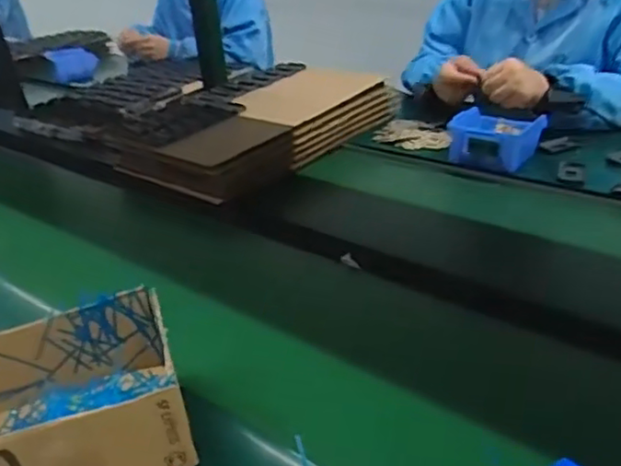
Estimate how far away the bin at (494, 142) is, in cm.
105.6
